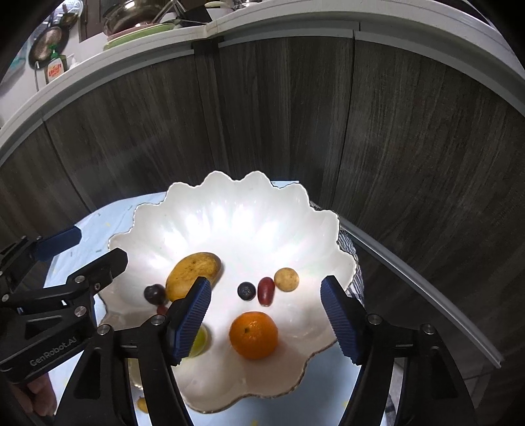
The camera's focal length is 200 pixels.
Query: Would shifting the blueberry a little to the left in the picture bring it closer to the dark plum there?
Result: Yes
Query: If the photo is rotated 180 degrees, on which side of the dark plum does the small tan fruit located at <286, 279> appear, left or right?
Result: Left
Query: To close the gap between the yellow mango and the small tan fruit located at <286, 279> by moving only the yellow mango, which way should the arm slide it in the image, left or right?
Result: Right
